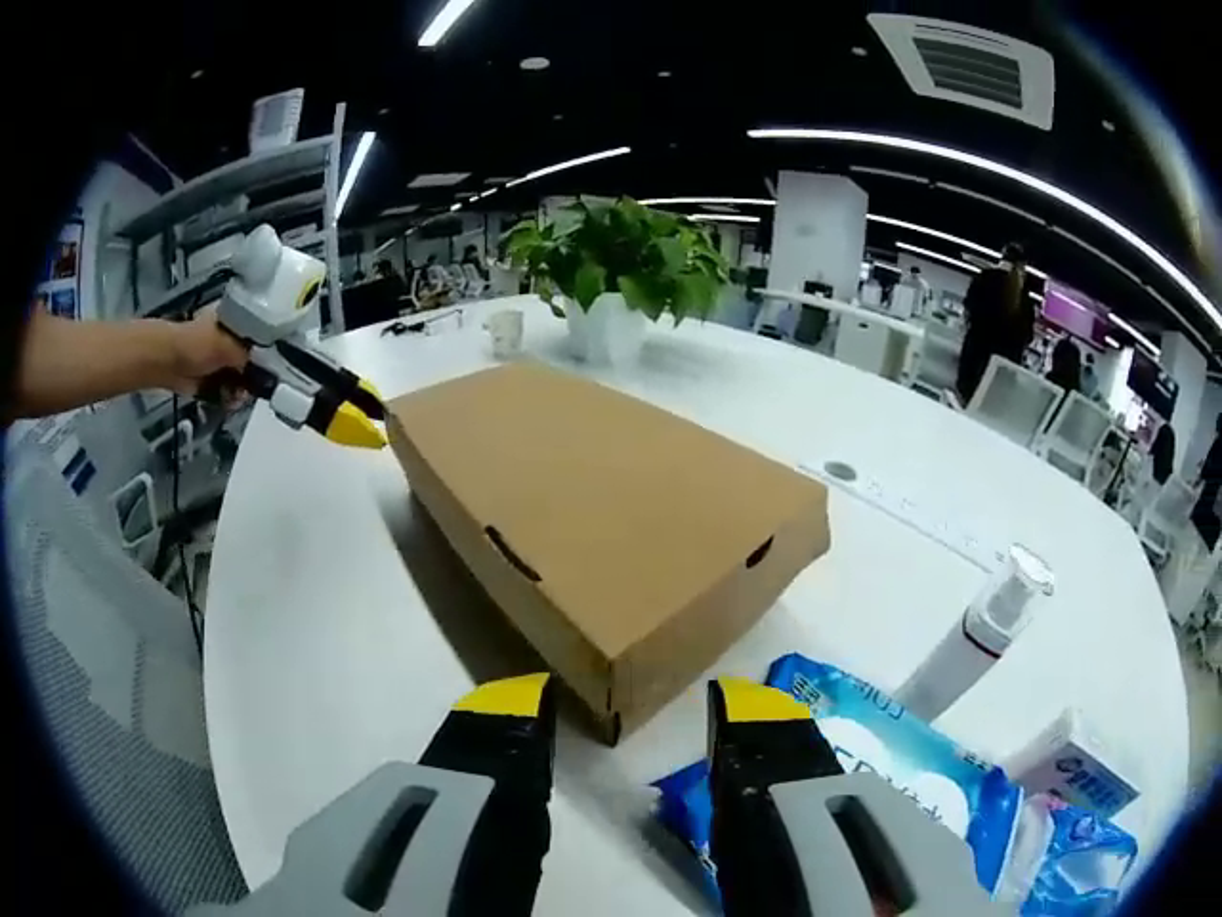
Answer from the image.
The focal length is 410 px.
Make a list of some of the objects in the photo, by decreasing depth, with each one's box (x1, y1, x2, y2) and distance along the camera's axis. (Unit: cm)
1. white office chair: [911, 319, 962, 399], 208.2 cm
2. white mug: [483, 309, 523, 359], 69.0 cm
3. green potted plant: [504, 197, 729, 363], 54.1 cm
4. brown cardboard box: [388, 363, 829, 741], 15.0 cm

